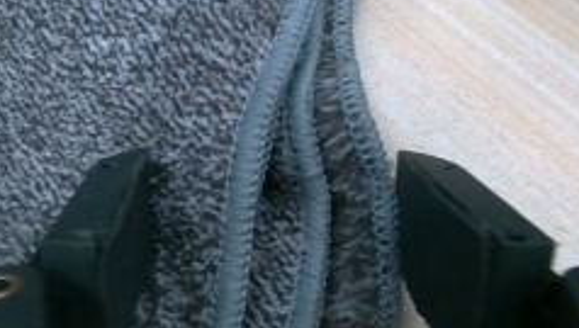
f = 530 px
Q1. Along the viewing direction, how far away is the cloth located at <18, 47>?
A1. The photo places the cloth located at <18, 47> at a depth of 4.3 inches.

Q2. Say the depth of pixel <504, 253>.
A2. The estimated depth of pixel <504, 253> from the camera is 2.7 inches.

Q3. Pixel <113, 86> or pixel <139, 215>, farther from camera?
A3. Of pixel <113, 86> and pixel <139, 215>, the more distant from the viewpoint is pixel <113, 86>.

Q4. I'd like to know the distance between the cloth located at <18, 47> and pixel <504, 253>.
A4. The direct distance between the cloth located at <18, 47> and pixel <504, 253> works out to 4.0 inches.

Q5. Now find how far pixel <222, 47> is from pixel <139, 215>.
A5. Straight-line distance, pixel <139, 215> to pixel <222, 47>: 1.7 inches.

